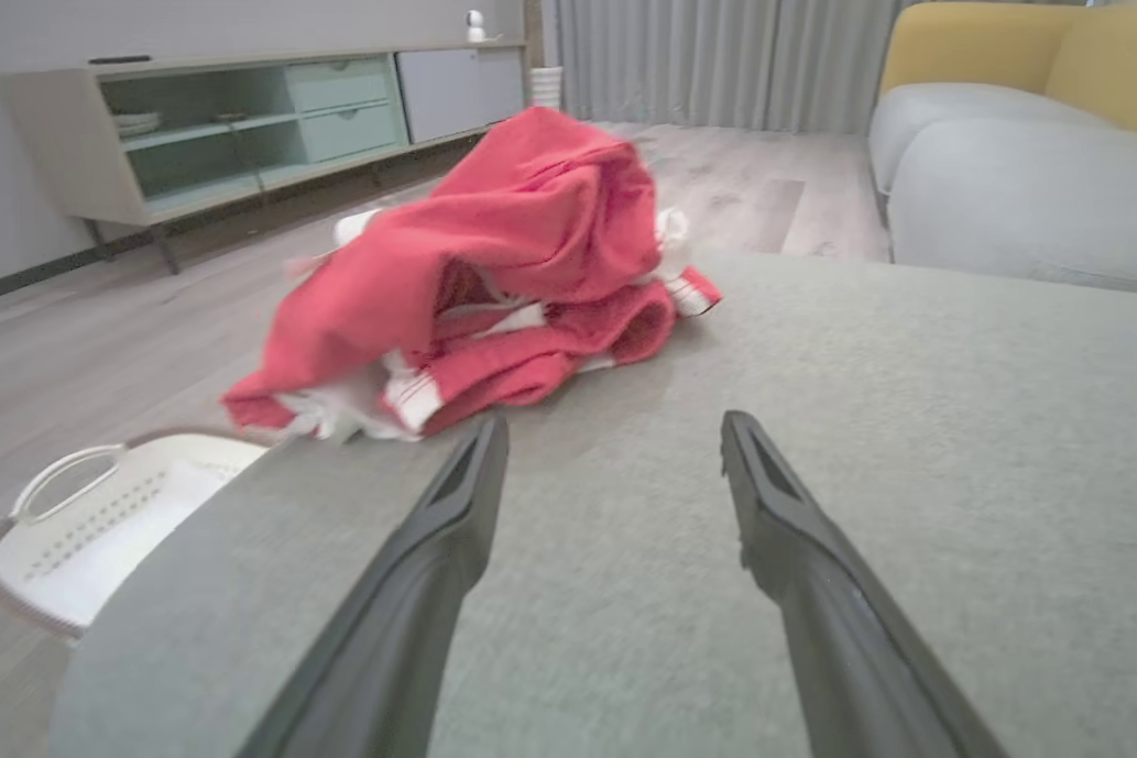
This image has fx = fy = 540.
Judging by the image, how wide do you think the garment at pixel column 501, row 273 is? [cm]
Approximately 9.9 centimeters.
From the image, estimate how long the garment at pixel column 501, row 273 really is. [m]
Looks like 0.219 meters.
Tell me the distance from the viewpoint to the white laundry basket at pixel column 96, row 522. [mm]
Looks like 554 millimeters.
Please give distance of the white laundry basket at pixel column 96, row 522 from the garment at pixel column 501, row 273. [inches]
About 24.6 inches.
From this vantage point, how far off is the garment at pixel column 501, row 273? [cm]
24.2 centimeters from the camera.
